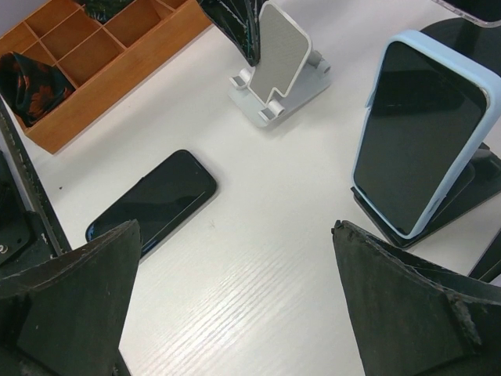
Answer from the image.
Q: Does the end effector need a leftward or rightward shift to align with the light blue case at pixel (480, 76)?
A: Right
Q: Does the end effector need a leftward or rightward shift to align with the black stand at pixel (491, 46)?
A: Right
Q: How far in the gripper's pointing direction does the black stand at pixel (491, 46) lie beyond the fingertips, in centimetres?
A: 24.4 centimetres
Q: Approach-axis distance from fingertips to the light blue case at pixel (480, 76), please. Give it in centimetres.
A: 6.3 centimetres
